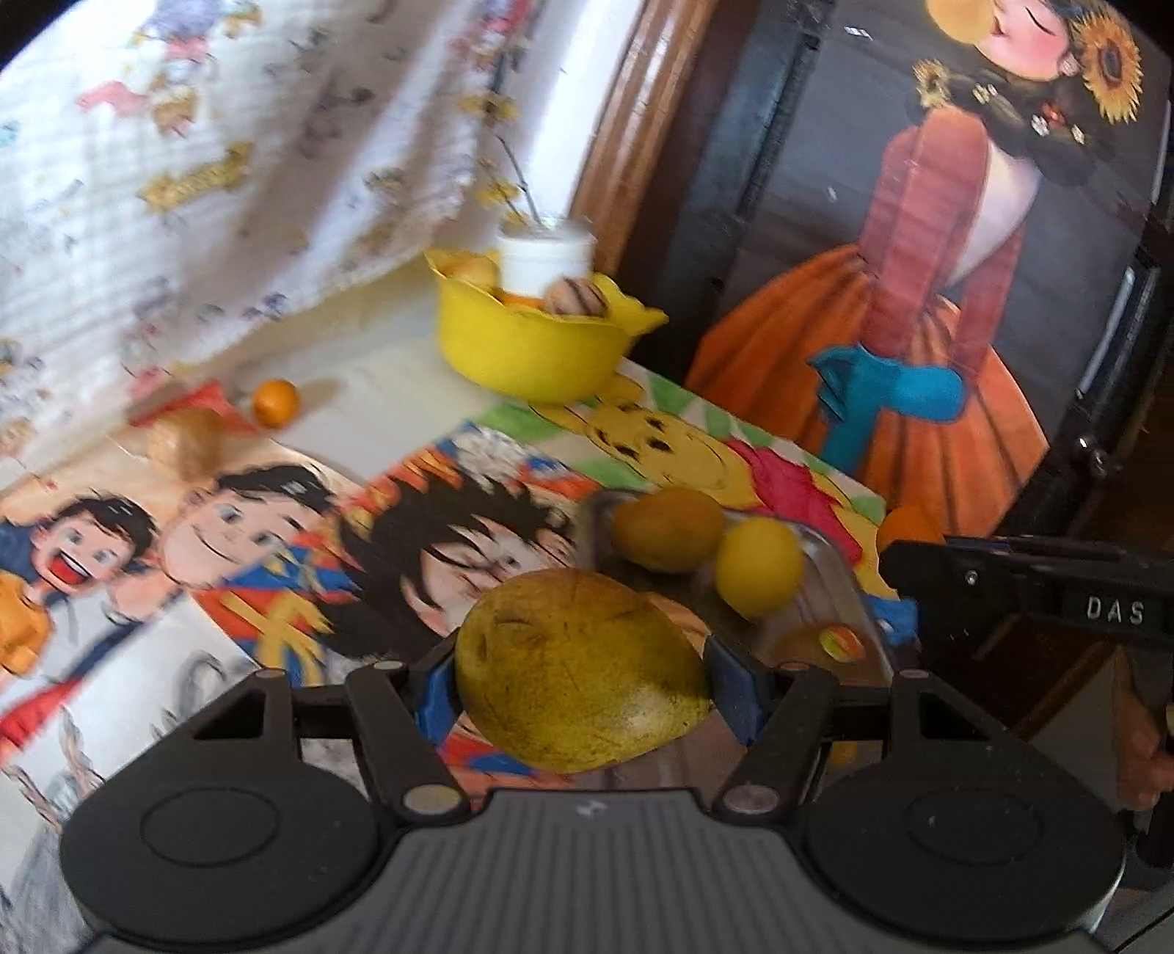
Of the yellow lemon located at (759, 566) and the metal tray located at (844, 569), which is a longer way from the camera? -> The metal tray
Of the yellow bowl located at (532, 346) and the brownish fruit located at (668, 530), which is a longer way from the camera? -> The yellow bowl
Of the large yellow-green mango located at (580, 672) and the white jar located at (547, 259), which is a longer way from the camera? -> The white jar
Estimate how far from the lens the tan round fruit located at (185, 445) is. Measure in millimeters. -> 241 mm
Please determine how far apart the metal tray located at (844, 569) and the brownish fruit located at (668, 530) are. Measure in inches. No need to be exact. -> 6 in
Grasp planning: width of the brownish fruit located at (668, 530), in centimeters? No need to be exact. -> 7 cm
